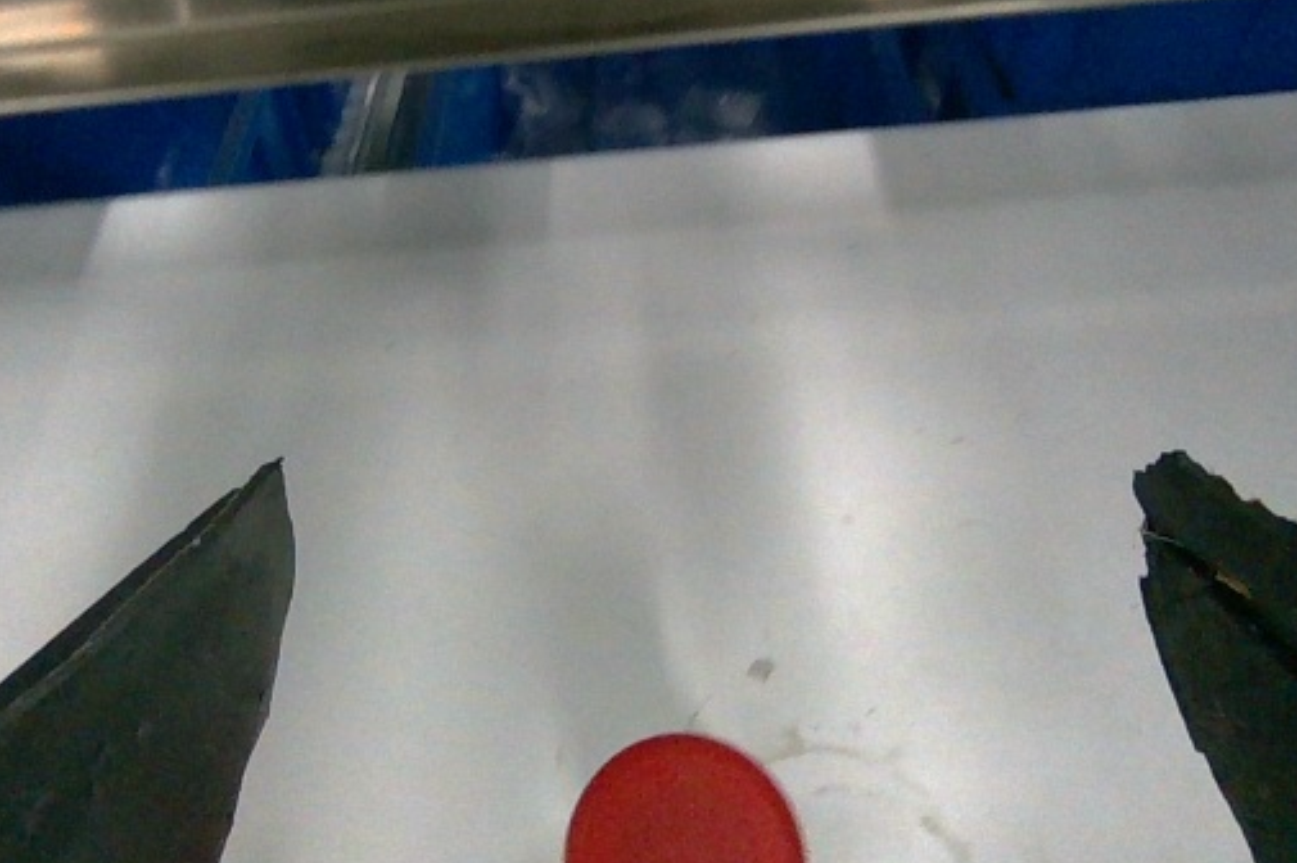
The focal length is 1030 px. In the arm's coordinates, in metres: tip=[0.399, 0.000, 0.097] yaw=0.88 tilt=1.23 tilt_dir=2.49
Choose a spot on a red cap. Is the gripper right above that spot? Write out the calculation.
Red cap: at (687, 818)
Where the gripper would land: (739, 772)
Offset right in the image: about -0.009 m
Offset up in the image: about -0.006 m
Image right, in the arm's axes = (cos(yaw), sin(yaw)) = (cos(0.88), sin(0.88)) = (0.637, 0.771)
Image up, in the arm's axes = (-sin(yaw), cos(yaw)) = (-0.771, 0.637)
Move = offset right * image right + offset up * image up = -0.009 * (0.637, 0.771) + (-0.006) * (-0.771, 0.637) = (-0.001, -0.011) m
New position = tip + move = (0.399, 0.000) + (-0.001, -0.011) = (0.398, -0.011) m
Length of the move = sqrt((-0.001)^2 + (-0.011)^2) = 0.011 m
Lined up (within 0.02 m)? 0.011 < 0.02, so yes
